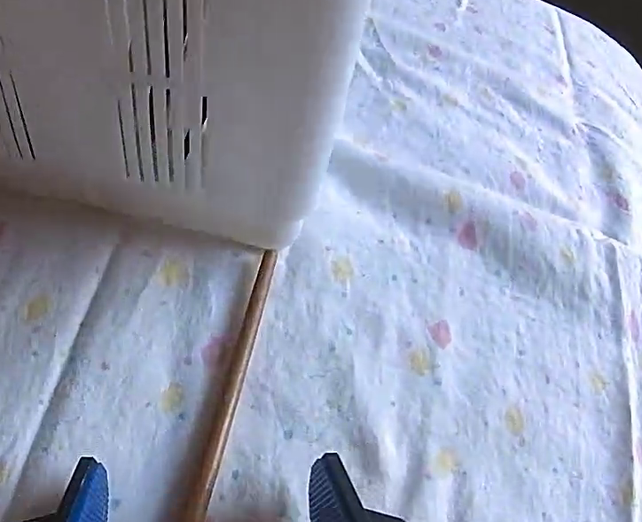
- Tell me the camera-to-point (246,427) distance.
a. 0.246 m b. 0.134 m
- b
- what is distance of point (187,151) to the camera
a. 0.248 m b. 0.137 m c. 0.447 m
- b
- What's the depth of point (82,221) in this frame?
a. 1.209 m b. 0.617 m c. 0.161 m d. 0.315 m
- c
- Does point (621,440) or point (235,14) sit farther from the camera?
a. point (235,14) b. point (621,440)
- b
